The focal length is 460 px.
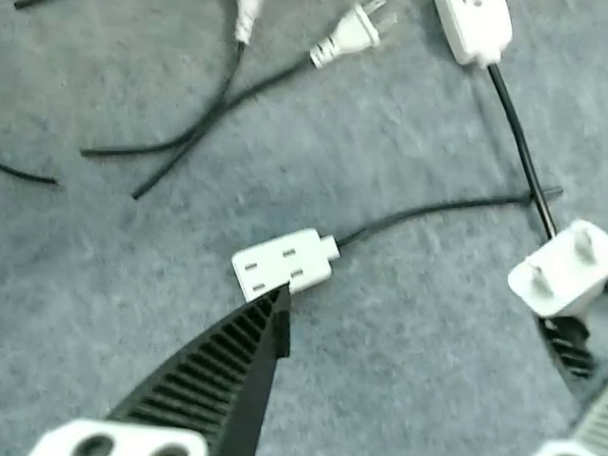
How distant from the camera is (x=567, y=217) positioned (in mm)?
254

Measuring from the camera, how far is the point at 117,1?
281 mm

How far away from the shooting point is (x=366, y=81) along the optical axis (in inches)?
10.49

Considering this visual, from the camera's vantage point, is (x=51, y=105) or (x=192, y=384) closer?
(x=192, y=384)

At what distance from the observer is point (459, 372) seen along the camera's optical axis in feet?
0.84

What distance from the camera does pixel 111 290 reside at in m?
0.27

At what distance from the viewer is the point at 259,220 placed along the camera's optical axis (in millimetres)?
267

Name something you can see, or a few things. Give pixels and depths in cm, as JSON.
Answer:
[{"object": "white three-outlet socket", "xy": [285, 263], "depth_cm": 24.5}]

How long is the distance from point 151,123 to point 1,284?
131 mm

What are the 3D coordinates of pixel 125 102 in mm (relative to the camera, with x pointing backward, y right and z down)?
(-277, -106, -75)

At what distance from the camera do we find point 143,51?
0.28 metres

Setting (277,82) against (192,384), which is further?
(277,82)

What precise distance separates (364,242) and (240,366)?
16.9 centimetres

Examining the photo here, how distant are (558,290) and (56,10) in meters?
0.31

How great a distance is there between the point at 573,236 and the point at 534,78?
0.598 ft

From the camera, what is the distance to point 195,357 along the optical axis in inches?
3.95

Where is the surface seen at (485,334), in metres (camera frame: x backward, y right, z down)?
(-0.256, 0.101, 0.059)

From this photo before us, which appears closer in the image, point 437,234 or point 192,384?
point 192,384
